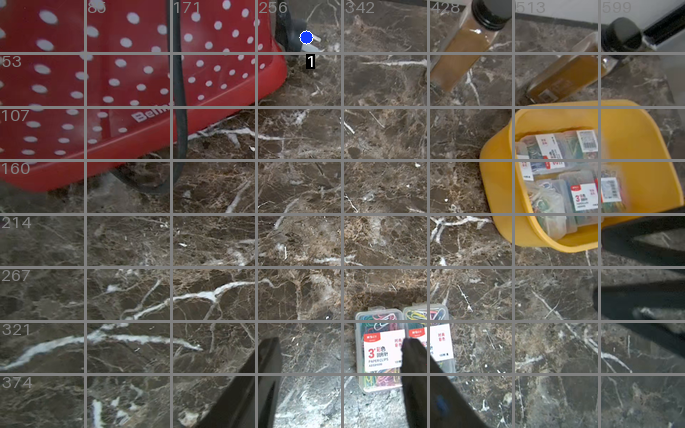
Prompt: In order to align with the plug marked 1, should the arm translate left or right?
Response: Left.

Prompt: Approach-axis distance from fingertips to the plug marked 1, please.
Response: 0.273 metres.

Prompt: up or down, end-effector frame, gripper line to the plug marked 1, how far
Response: 0.134 metres up.

